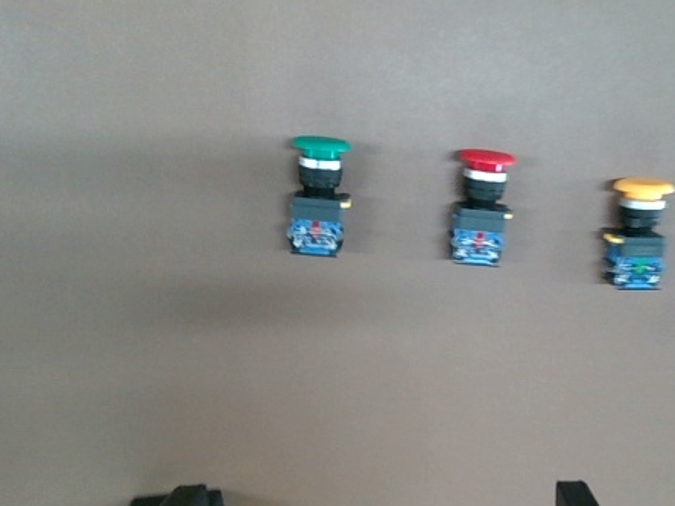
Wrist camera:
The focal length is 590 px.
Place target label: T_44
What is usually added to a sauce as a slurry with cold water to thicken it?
Cornstarch
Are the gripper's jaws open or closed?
Open, spread wide apart
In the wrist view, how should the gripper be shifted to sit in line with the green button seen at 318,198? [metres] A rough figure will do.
Needs 0.06 m to the left and 0.09 m up to point at the green button seen at 318,198.
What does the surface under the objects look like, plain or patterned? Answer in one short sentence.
The surface is a plain greyish-beige with no printed pattern.
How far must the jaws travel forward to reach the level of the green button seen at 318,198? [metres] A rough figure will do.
That'd be 0.24 m.
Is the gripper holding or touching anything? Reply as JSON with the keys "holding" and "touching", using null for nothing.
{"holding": null, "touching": null}
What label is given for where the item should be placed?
T_44
